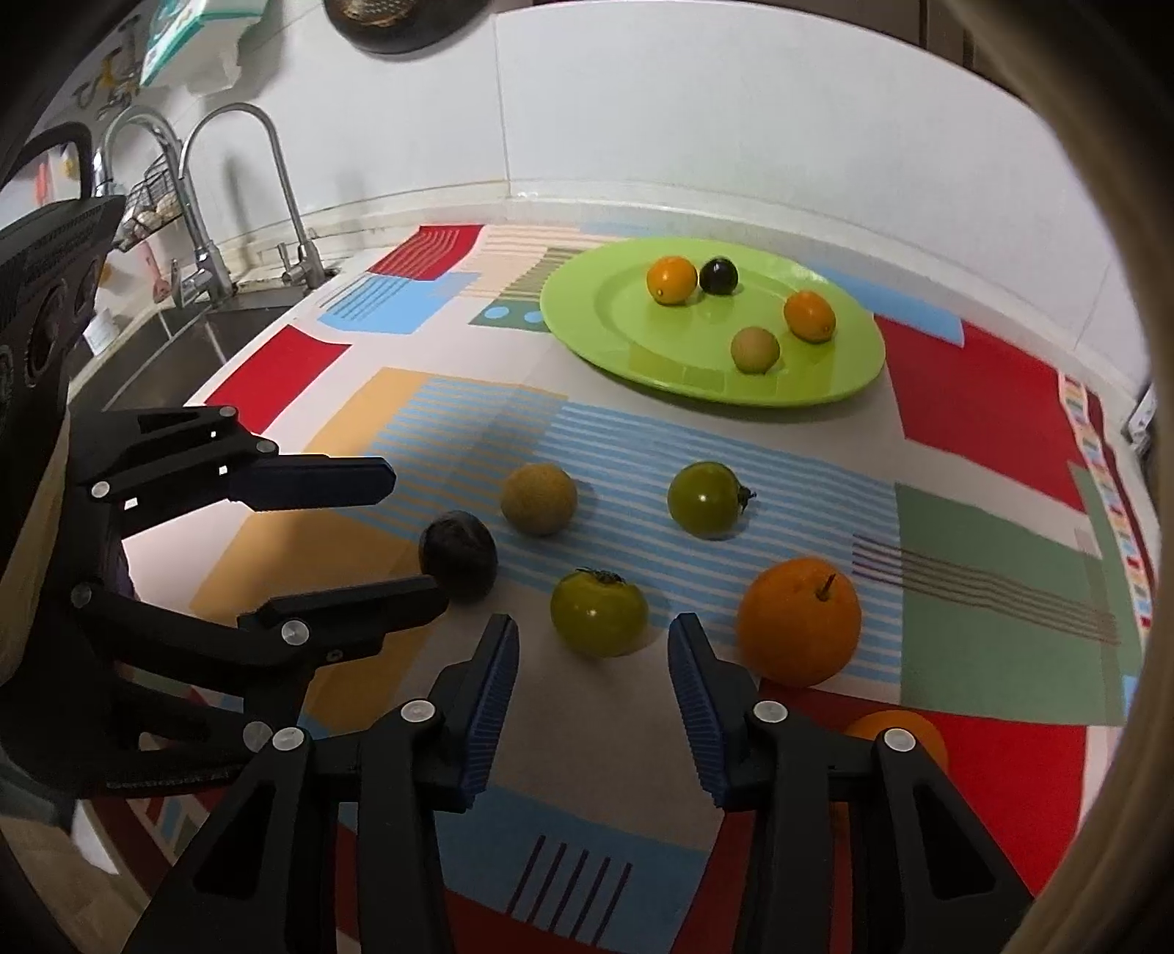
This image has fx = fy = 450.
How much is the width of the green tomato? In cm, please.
Close to 2.8 cm.
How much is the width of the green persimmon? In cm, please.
Close to 3.0 cm.
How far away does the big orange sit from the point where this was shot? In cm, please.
11.4 cm or so.
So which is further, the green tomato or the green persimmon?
The green tomato lies farther out.
